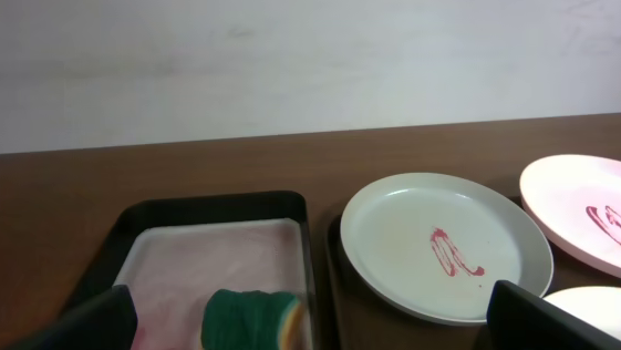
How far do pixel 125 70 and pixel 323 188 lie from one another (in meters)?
0.36

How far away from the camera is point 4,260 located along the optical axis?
366 millimetres

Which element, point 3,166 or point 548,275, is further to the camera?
point 3,166

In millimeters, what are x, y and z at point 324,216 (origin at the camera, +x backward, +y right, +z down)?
(-412, 16, 47)

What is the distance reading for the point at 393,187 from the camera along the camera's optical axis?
1.324ft

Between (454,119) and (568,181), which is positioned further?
(454,119)

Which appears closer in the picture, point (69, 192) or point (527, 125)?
point (69, 192)

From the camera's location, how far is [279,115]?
1.996ft

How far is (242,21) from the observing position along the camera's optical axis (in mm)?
532

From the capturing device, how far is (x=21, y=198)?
47.1cm

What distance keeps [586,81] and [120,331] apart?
0.80 metres

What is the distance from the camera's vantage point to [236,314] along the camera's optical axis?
25.8 cm

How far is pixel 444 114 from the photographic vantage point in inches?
25.13

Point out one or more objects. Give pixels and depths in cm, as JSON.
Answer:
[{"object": "pink plate", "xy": [608, 216], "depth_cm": 37.0}, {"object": "sponge", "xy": [249, 329], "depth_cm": 24.7}, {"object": "green plate", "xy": [445, 247], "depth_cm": 34.2}]

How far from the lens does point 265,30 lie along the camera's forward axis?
1.775ft

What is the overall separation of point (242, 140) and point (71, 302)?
0.37 meters

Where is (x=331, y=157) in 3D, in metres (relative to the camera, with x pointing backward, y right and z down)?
(-0.543, 0.032, -0.026)

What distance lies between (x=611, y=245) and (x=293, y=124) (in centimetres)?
45.1
